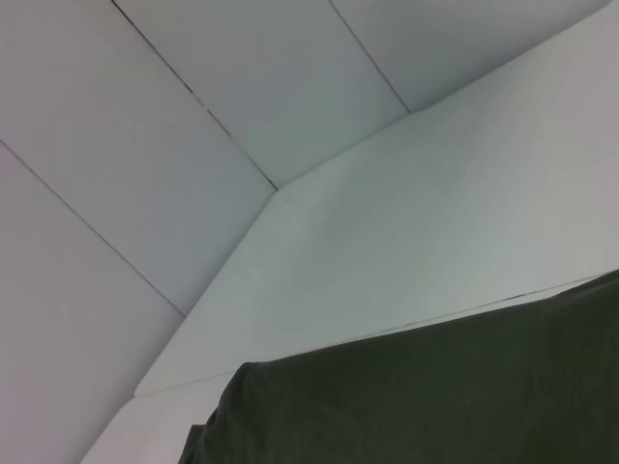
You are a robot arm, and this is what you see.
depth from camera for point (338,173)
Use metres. Approximately 1.158 metres.
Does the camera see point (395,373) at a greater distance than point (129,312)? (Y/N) N.
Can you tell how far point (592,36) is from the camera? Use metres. Approximately 0.825 metres.
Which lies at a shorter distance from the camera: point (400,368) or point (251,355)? Point (400,368).
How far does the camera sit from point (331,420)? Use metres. Approximately 0.533 metres.
